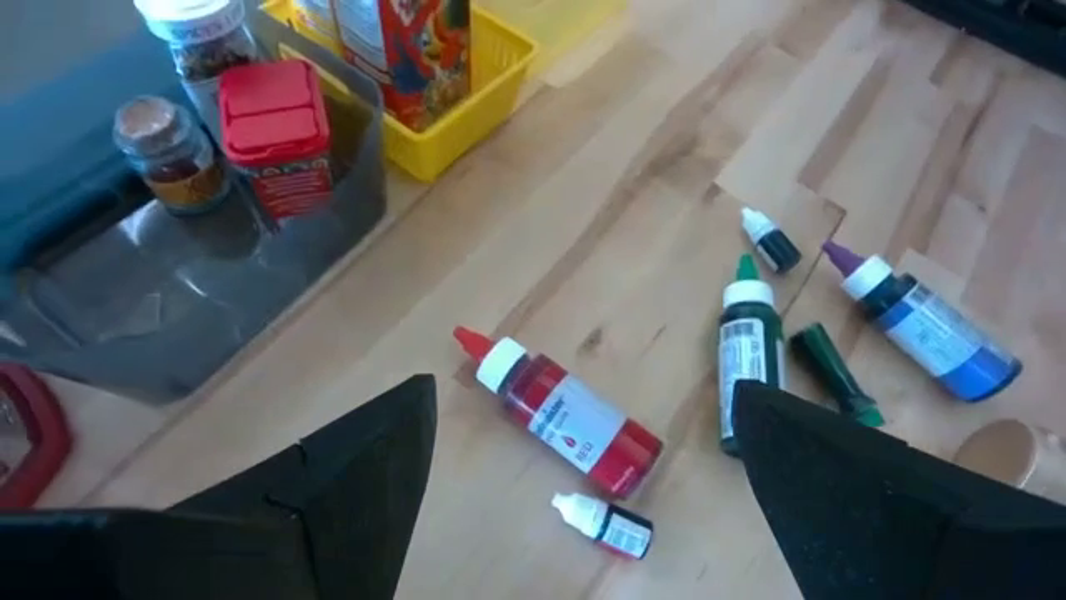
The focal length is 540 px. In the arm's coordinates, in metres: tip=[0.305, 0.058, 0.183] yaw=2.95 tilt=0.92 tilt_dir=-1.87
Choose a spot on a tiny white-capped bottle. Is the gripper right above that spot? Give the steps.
Tiny white-capped bottle: pixel (620, 530)
Where the gripper would land: (506, 537)
Gap right in the picture ≈ 0.051 m
Gap up in the picture ≈ 0.002 m
Picture right, in the arm's axes = (cos(yaw), sin(yaw)) = (cos(2.95), sin(2.95)) = (-0.982, 0.190)
Picture up, in the arm's axes = (-sin(yaw), cos(yaw)) = (-0.190, -0.982)
Move = gap right × picture right + gap up × picture up = 0.051 × (-0.982, 0.190) + 0.002 × (-0.190, -0.982) = (-0.050, 0.008) m
Goal = tip + move = (0.305, 0.058) + (-0.050, 0.008) = (0.255, 0.066) m
Length of the move = √((-0.050)² + 0.008²) = 0.051 m
Lined up (within 0.02 m)? 0.051 ≥ 0.02, so no
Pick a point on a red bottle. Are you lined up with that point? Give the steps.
Red bottle: pixel (602, 440)
Where the gripper would land: (506, 537)
Gap right in the picture ≈ 0.040 m
Gap up in the picture ≈ 0.037 m
Picture right, in the arm's axes = (cos(yaw), sin(yaw)) = (cos(2.95), sin(2.95)) = (-0.982, 0.190)
Picture up, in the arm's axes = (-sin(yaw), cos(yaw)) = (-0.190, -0.982)
Move = gap right × picture right + gap up × picture up = 0.040 × (-0.982, 0.190) + 0.037 × (-0.190, -0.982) = (-0.046, -0.029) m
Goal = tip + move = (0.305, 0.058) + (-0.046, -0.029) = (0.259, 0.029) m
Length of the move = √((-0.046)² + (-0.029)²) = 0.054 m
Lined up (within 0.02 m)? 0.054 ≥ 0.02, so no
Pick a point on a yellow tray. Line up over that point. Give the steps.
Yellow tray: pixel (427, 150)
Where the gripper would land: (506, 537)
Gap right in the picture ≈ -0.058 m
Gap up in the picture ≈ 0.202 m
Picture right, in the arm's axes = (cos(yaw), sin(yaw)) = (cos(2.95), sin(2.95)) = (-0.982, 0.190)
Picture up, in the arm's axes = (-sin(yaw), cos(yaw)) = (-0.190, -0.982)
Move = gap right × picture right + gap up × picture up = -0.058 × (-0.982, 0.190) + 0.202 × (-0.190, -0.982) = (0.019, -0.209) m
Goal = tip + move = (0.305, 0.058) + (0.019, -0.209) = (0.324, -0.151) m
Length of the move = √(0.019² + (-0.209)²) = 0.210 m
Lined up before moving (within 0.02 m)? 0.210 ≥ 0.02, so no
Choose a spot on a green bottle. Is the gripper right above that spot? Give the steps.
Green bottle: pixel (750, 324)
Where the gripper would land: (506, 537)
Gap right in the picture ≈ 0.123 m
Gap up in the picture ≈ 0.102 m
Picture right, in the arm's axes = (cos(yaw), sin(yaw)) = (cos(2.95), sin(2.95)) = (-0.982, 0.190)
Picture up, in the arm's axes = (-sin(yaw), cos(yaw)) = (-0.190, -0.982)
Move = gap right × picture right + gap up × picture up = 0.123 × (-0.982, 0.190) + 0.102 × (-0.190, -0.982) = (-0.140, -0.077) m
Goal = tip + move = (0.305, 0.058) + (-0.140, -0.077) = (0.165, -0.019) m
Length of the move = √((-0.140)² + (-0.077)²) = 0.160 m
Lined up (within 0.02 m)? 0.160 ≥ 0.02, so no
